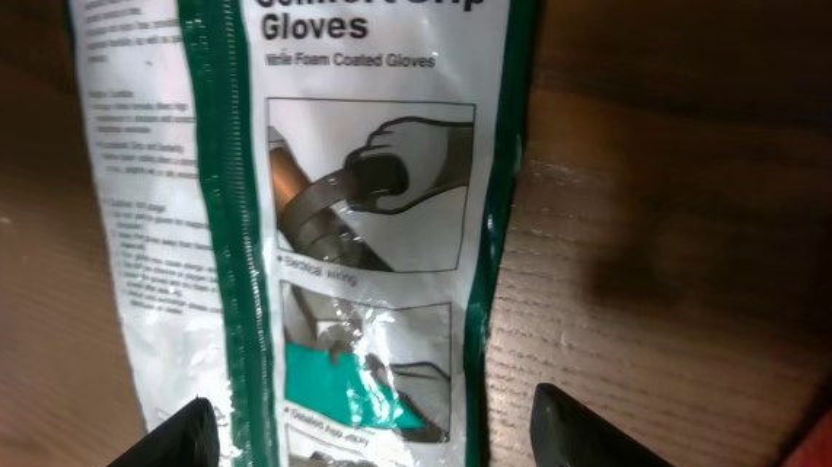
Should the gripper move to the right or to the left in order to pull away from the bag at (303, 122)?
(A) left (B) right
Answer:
B
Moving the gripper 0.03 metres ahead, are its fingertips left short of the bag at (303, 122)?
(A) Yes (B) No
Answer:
A
